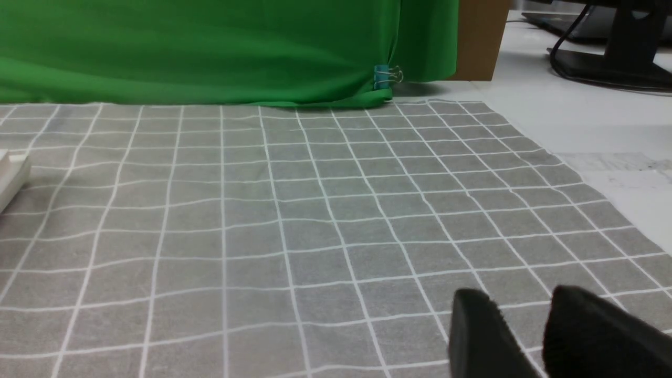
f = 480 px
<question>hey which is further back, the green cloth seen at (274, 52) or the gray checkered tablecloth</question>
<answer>The more distant is the green cloth.</answer>
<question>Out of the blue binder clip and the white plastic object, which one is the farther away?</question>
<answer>The blue binder clip is further.</answer>
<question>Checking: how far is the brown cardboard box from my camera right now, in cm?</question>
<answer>Roughly 69.2 centimeters from the viewpoint.</answer>
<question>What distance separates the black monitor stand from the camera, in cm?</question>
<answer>I'd say 76.9 centimeters.</answer>
